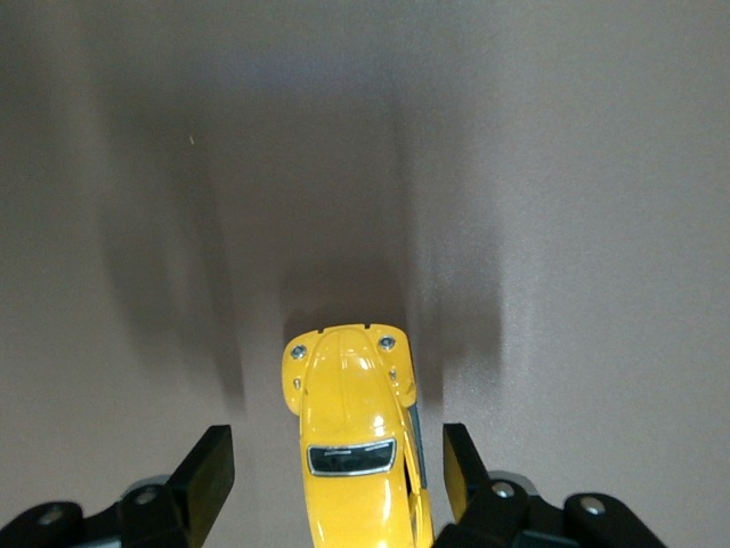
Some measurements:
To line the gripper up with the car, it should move 5 millimetres right and 31 millimetres up.
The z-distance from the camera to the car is 137 millimetres.
